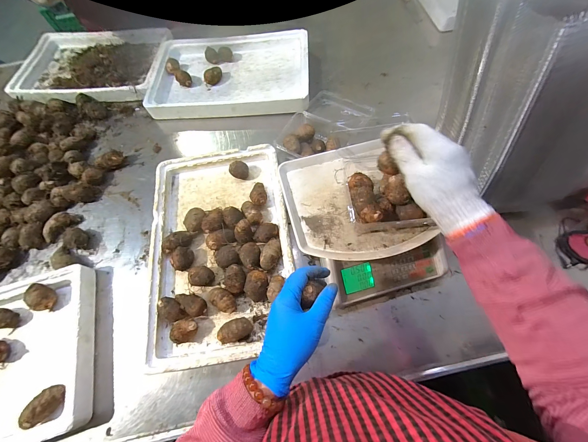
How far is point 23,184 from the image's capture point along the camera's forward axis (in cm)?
64.8

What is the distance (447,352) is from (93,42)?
1432 mm

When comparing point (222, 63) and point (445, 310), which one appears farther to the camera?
point (222, 63)

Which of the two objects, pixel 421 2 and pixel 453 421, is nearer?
pixel 453 421

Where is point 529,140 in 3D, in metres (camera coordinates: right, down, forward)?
(0.364, -0.124, 0.398)

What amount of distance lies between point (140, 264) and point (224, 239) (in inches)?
8.72

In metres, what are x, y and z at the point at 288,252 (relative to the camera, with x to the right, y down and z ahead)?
(-0.010, 0.064, 0.525)

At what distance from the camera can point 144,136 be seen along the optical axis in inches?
30.79

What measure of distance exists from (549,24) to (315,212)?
381 mm

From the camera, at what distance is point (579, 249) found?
53.9cm

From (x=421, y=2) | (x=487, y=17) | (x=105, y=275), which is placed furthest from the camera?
(x=421, y=2)

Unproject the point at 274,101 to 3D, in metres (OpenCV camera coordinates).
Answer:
(-0.055, -0.330, 0.714)

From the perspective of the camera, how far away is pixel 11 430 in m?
0.460

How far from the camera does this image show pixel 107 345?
1.705ft

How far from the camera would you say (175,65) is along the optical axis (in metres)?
0.830

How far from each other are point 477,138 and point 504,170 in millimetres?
78

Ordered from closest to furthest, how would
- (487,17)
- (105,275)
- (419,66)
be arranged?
1. (487,17)
2. (105,275)
3. (419,66)

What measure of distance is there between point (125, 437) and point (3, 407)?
0.250 metres

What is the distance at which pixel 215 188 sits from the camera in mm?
643

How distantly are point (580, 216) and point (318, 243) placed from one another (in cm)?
61.5

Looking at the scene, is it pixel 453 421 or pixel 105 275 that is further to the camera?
pixel 105 275

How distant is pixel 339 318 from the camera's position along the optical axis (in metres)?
0.519

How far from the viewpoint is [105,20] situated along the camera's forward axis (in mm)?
1008
